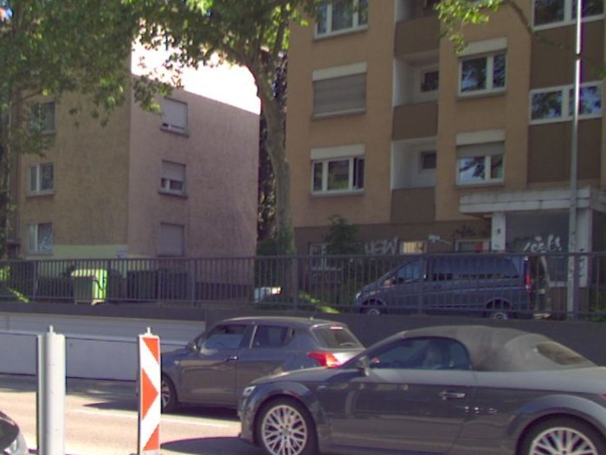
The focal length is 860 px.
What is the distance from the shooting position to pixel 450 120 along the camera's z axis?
29256mm

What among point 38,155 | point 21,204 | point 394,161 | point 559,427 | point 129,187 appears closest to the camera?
point 559,427

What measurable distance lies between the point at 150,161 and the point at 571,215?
1876cm

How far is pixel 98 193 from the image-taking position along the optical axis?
37.1 m

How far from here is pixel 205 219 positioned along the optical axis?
134 ft

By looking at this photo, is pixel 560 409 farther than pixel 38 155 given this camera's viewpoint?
No

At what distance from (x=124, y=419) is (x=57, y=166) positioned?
28225mm

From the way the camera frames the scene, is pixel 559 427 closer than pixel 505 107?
Yes

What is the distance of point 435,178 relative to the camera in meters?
31.0

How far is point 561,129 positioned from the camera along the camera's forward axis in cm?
2766

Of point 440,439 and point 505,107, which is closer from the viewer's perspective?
point 440,439

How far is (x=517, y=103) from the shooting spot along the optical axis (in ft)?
92.6

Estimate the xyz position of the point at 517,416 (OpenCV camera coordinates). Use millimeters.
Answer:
(1656, 1464, 7208)

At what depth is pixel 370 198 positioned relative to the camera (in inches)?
1199

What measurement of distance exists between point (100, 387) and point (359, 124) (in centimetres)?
1632

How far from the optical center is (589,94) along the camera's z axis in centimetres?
2923

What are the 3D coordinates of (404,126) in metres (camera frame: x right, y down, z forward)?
(3.20, -3.18, 30.01)

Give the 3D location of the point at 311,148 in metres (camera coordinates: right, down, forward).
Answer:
(0.17, -2.74, 31.86)

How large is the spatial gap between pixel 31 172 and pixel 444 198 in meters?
20.3

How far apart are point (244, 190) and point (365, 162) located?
1405 centimetres

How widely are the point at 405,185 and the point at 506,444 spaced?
949 inches

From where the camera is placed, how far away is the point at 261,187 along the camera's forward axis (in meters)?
49.6

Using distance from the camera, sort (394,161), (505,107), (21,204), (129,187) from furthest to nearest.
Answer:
(21,204) → (129,187) → (394,161) → (505,107)
